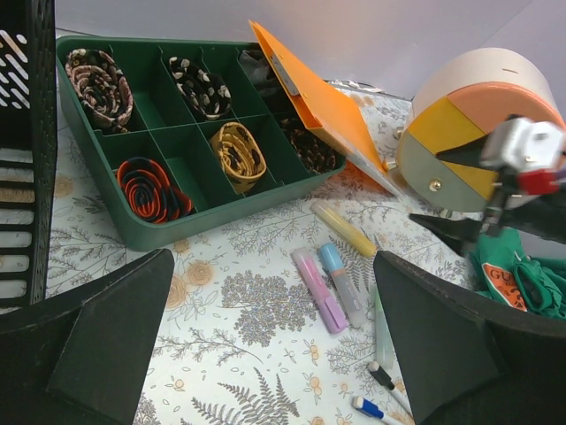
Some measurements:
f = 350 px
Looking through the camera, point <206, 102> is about 45.1 cm away.
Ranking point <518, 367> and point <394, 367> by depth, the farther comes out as point <394, 367>.
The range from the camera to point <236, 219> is 44.0 cm.
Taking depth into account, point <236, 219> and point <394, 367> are 29.0 cm apart.
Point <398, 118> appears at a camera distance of 80.2 cm.
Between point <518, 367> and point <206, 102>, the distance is 44.7 cm.
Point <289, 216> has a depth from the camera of 50.0 cm.
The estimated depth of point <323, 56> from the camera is 69.8 cm.
